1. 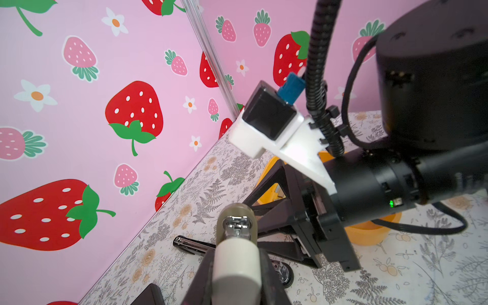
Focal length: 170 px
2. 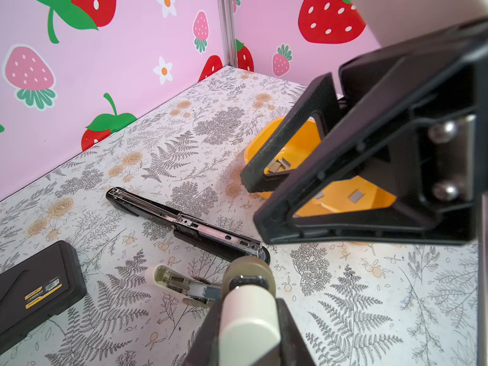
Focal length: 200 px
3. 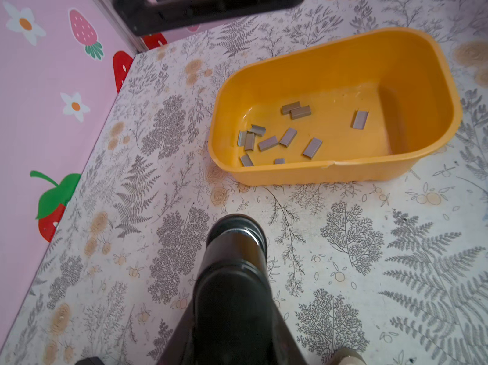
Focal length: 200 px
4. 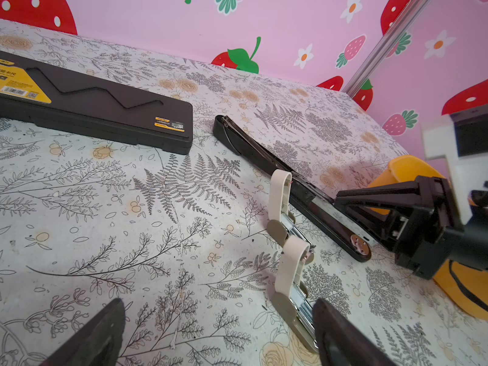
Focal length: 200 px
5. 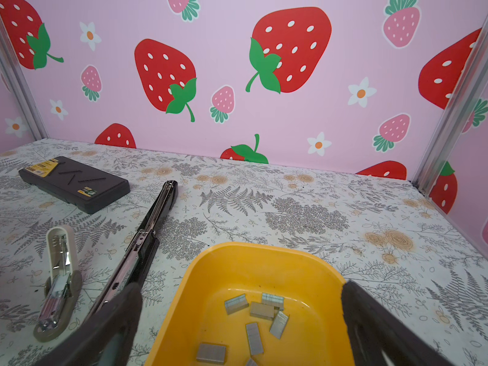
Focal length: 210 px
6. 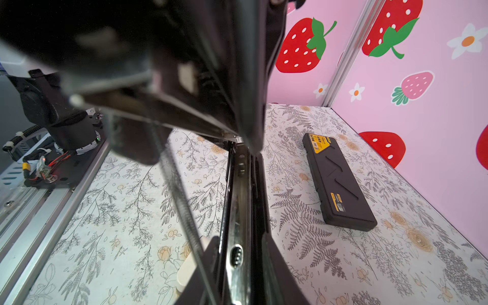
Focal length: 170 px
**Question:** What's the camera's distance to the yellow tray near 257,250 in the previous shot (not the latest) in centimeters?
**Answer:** About 24.1cm

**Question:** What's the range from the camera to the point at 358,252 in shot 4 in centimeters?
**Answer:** About 28.7cm

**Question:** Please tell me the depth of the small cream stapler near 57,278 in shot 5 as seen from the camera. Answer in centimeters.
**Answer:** About 24.5cm

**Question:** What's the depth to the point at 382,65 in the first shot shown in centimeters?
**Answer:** About 9.4cm

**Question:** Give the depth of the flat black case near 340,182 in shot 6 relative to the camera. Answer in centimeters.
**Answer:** About 36.4cm

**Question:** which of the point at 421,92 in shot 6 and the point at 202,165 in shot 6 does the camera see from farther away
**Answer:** The point at 421,92 in shot 6

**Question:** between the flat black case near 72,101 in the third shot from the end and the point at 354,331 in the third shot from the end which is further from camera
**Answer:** The flat black case near 72,101 in the third shot from the end

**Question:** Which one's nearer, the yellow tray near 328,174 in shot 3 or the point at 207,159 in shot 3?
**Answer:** The yellow tray near 328,174 in shot 3

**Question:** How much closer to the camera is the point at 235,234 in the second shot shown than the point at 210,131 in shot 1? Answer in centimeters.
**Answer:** 50.8cm

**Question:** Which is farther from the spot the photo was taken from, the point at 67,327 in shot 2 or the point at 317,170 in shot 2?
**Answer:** The point at 67,327 in shot 2

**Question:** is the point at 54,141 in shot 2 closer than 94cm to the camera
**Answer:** Yes

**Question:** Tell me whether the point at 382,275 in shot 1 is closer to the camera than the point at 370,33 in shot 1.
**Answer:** Yes

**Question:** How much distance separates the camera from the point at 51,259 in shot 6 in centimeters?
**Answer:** About 21.9cm

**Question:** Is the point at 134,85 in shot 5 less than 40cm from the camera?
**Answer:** No

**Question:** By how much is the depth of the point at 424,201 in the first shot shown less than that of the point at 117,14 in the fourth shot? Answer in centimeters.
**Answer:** 26.7cm

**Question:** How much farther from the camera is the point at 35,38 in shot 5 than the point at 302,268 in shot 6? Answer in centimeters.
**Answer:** 31.4cm

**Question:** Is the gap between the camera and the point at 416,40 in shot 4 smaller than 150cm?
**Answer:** Yes

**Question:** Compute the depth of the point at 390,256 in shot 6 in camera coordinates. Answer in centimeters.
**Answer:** About 29.1cm

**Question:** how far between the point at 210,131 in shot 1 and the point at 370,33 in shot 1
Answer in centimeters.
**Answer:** About 61.4cm

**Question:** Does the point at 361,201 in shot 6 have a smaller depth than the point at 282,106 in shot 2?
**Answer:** Yes

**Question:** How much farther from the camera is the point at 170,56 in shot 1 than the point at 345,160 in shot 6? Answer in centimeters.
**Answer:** 19.9cm

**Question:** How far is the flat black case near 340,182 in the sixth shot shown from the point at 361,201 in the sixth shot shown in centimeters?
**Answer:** About 4.8cm

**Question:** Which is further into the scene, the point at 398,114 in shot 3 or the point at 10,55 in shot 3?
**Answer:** The point at 10,55 in shot 3

